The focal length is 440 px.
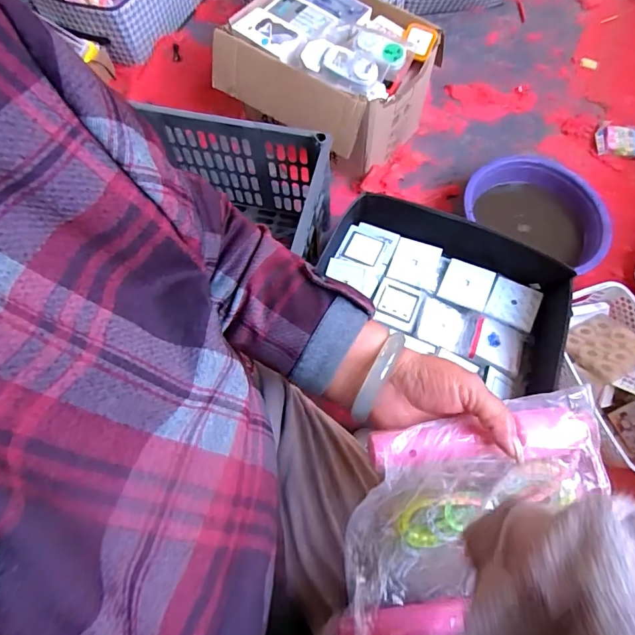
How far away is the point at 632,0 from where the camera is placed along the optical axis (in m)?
1.220

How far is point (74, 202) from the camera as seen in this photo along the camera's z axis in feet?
0.579

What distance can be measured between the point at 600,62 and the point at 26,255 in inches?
61.33

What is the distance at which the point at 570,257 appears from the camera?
0.874 meters

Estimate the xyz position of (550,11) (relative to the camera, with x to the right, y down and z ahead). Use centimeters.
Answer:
(75.3, -98.5, 123.9)

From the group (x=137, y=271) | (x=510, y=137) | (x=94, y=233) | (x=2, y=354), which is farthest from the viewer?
(x=510, y=137)

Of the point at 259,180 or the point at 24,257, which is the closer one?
the point at 24,257

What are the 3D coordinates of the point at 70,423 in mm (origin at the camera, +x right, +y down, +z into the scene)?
(-96, 39, 188)

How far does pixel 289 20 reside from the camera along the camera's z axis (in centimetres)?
84.6

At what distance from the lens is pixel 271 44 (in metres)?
0.821

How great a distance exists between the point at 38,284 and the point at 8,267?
12mm

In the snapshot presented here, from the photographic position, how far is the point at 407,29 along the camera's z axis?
32.79 inches

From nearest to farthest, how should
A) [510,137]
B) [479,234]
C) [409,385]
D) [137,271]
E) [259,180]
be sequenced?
[137,271] < [409,385] < [479,234] < [259,180] < [510,137]

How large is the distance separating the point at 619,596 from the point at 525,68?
4.391ft

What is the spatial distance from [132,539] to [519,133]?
1184 millimetres

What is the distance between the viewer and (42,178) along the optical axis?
166 mm

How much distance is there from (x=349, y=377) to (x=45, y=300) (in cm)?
22.1

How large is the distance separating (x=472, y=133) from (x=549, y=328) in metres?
0.566

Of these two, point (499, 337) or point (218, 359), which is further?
point (499, 337)

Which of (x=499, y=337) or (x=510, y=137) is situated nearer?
(x=499, y=337)

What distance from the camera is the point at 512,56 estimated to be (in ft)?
3.810

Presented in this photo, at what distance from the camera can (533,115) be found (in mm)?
1080

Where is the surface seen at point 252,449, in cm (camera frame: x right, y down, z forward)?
(-3.5, 7.0, 26.2)
